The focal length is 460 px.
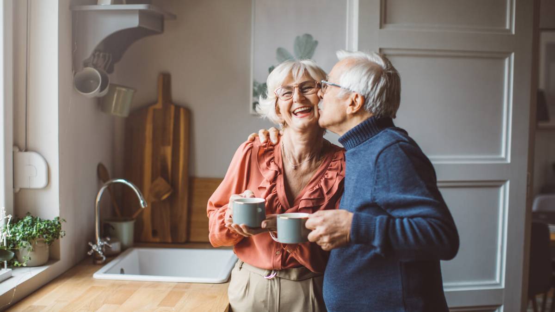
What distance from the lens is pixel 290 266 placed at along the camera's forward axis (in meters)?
1.39

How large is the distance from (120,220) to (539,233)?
236 centimetres

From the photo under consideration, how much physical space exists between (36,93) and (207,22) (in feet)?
3.00

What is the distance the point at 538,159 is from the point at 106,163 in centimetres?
416

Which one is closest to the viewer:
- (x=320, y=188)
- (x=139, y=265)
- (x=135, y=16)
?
(x=320, y=188)

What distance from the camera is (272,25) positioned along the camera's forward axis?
2236 mm

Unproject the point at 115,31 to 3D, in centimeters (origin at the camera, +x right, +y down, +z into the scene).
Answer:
(-64, -49, 179)

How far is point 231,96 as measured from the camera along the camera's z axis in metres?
2.28

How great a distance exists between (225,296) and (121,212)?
92cm

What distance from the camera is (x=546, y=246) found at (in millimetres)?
2740

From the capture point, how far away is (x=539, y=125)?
442 cm

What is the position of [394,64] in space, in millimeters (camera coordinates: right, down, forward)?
(523, -409, 2033)

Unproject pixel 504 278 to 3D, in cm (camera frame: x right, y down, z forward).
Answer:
(106, 57, 212)

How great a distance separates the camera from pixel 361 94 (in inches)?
45.6

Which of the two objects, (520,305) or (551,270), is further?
(551,270)

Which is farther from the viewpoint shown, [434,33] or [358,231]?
[434,33]

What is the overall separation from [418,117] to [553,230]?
5.45ft

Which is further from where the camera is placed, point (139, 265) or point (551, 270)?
point (551, 270)

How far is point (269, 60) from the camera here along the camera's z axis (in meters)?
2.24

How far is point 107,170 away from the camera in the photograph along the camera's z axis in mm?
2199

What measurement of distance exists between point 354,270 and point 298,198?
12.4 inches

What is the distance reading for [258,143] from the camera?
1499mm

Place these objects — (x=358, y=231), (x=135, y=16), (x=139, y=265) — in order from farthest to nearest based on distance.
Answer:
(x=139, y=265)
(x=135, y=16)
(x=358, y=231)
